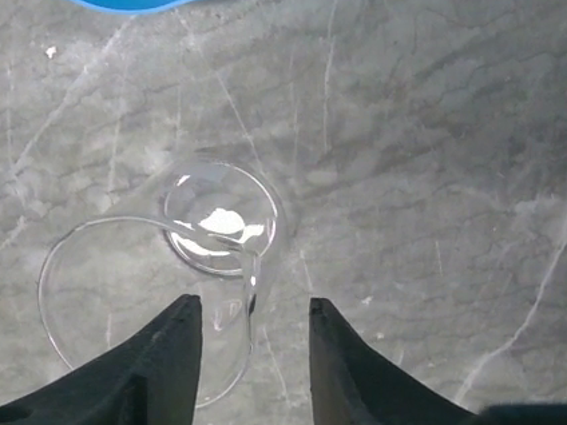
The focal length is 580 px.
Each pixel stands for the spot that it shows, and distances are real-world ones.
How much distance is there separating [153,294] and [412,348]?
0.331ft

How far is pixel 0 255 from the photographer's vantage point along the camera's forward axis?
0.761 feet

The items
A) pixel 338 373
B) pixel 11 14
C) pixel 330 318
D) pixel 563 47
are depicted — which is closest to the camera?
pixel 338 373

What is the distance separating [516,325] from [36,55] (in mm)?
190

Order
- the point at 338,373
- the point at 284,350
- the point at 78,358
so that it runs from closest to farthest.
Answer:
the point at 338,373 < the point at 284,350 < the point at 78,358

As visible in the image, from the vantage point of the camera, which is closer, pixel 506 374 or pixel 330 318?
pixel 330 318

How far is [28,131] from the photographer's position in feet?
0.687

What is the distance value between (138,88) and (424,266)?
0.115m

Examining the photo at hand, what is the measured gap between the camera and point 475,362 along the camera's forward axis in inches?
8.27

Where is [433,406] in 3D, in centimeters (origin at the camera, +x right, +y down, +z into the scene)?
(2.0, 2.6, 7.6)

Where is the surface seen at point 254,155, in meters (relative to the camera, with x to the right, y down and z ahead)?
(-0.010, -0.019, 0.197)

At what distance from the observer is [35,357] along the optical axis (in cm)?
24.8

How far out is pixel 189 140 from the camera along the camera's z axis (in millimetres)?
200

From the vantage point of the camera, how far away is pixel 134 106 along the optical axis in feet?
0.651

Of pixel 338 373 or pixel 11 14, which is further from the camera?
pixel 11 14

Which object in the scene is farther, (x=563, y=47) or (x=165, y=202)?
(x=165, y=202)

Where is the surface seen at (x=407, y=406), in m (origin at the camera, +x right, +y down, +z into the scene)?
(0.016, 0.026, 0.076)

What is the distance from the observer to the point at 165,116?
198 millimetres

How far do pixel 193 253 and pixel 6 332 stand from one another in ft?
0.324

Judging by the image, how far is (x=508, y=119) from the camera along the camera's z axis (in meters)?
0.178

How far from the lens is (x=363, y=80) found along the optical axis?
0.597 ft

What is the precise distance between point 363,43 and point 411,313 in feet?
0.311

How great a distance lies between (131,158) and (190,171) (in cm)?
2.2
